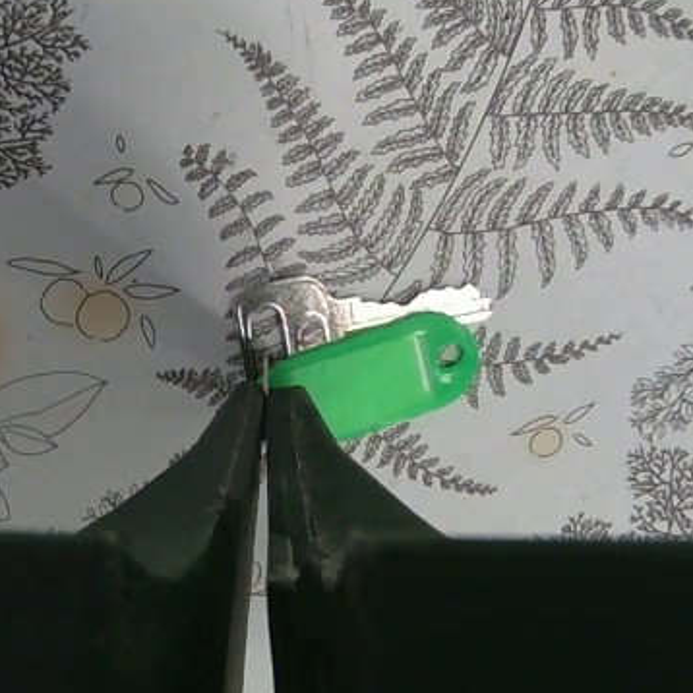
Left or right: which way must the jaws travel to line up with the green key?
right
